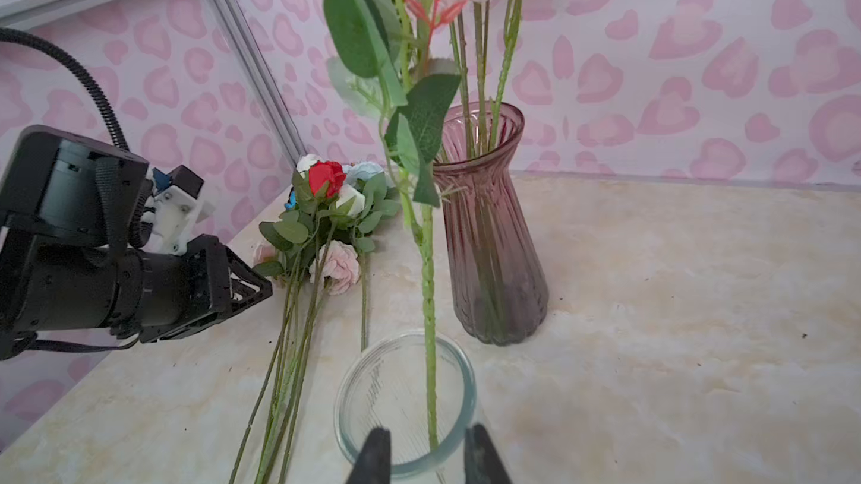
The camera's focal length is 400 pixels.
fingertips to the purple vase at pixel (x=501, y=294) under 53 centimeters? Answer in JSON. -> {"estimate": true}
